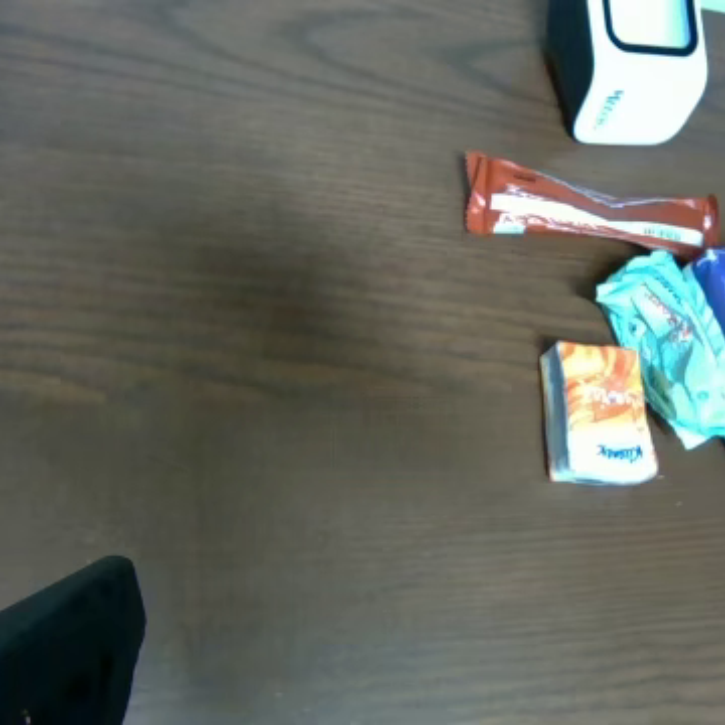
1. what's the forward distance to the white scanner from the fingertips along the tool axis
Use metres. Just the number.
0.381
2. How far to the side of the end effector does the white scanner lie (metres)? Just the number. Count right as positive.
0.106
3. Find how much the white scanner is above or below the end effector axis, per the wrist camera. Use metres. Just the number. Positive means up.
0.073
